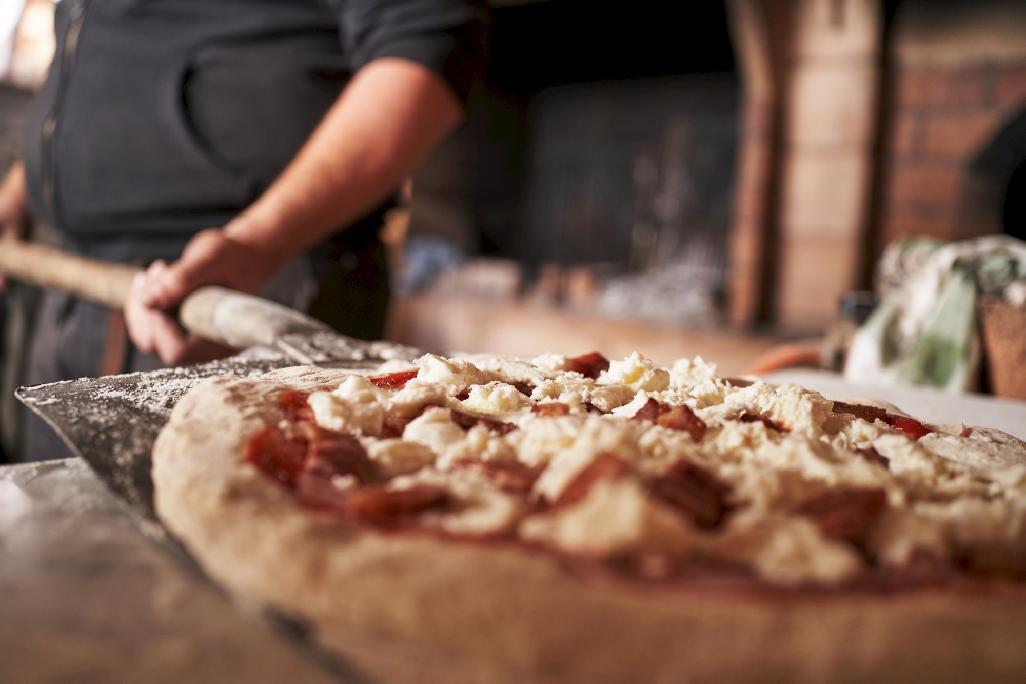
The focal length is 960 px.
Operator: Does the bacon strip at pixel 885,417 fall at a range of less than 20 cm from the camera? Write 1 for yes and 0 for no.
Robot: 0
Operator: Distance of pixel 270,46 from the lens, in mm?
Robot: around 571 mm
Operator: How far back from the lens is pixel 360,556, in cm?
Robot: around 27.1 cm
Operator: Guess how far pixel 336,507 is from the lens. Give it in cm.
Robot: around 29.1 cm
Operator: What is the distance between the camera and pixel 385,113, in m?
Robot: around 0.543 m
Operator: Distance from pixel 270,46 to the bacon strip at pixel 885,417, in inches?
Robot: around 15.9 in
